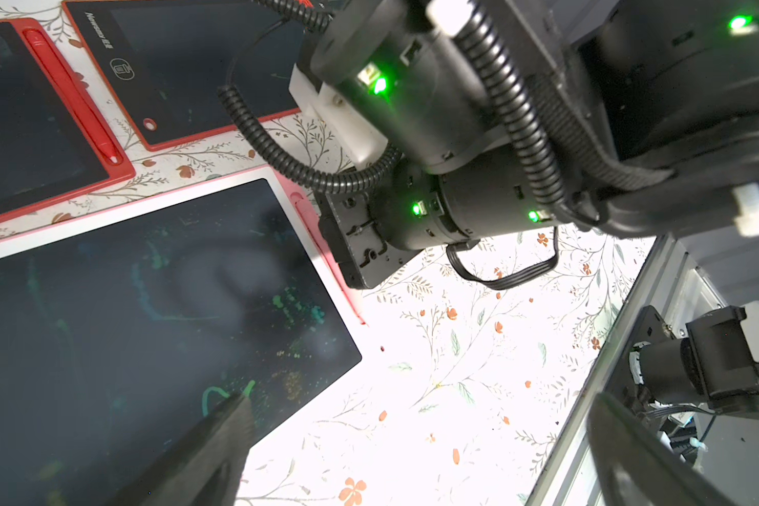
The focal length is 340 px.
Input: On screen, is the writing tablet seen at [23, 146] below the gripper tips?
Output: No.
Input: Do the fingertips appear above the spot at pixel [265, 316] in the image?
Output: No.
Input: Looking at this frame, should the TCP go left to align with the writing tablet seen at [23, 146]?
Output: Yes.
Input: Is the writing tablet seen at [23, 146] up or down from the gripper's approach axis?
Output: Up.
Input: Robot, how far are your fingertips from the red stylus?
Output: 13.2 inches.
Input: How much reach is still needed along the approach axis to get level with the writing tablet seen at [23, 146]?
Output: 6.2 inches.
